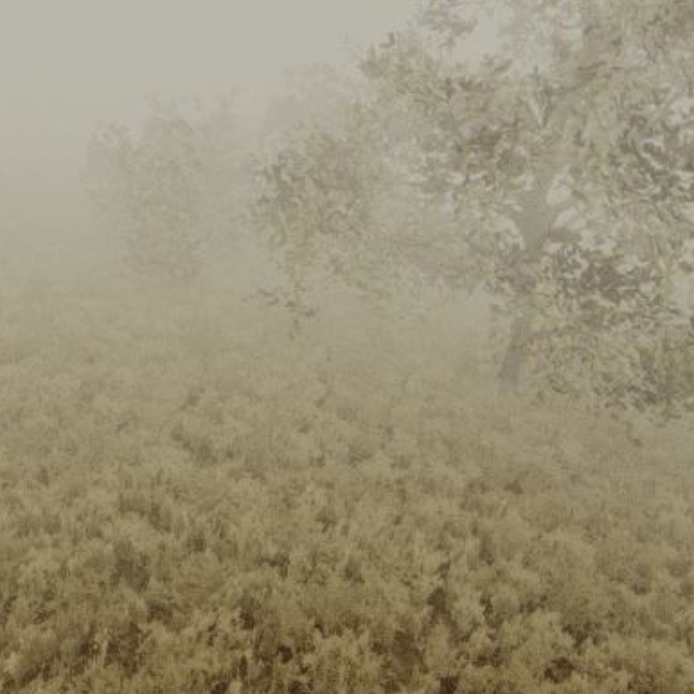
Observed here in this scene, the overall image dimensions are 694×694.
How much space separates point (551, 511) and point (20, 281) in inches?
500

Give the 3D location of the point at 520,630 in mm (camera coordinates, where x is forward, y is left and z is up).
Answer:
(6679, -1804, -2954)

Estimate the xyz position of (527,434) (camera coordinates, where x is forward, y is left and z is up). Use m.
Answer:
(11.20, -3.29, -1.54)

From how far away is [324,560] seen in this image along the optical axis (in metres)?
7.17

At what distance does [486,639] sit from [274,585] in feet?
7.46

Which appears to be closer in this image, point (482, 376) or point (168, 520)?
point (168, 520)

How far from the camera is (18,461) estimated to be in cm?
716

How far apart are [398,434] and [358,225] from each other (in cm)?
439

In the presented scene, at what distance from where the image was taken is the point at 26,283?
43.6 ft

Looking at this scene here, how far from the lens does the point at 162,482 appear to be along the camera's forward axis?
7296mm

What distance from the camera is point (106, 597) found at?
5.51m

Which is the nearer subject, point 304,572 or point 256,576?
point 256,576

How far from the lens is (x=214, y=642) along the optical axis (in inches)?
214

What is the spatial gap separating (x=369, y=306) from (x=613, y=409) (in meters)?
7.66

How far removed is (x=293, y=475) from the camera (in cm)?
817

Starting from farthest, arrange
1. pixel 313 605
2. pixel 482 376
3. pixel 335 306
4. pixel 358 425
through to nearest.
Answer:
1. pixel 335 306
2. pixel 482 376
3. pixel 358 425
4. pixel 313 605

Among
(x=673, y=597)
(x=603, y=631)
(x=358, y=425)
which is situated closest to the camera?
(x=603, y=631)

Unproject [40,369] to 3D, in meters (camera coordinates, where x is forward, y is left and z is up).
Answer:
(9.62, 5.28, -0.36)

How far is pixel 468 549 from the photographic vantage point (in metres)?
7.73

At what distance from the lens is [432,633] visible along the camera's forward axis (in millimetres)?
6680

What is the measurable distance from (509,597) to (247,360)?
22.4 feet

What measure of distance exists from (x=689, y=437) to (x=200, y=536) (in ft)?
32.0

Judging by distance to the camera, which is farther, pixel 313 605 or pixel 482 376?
pixel 482 376
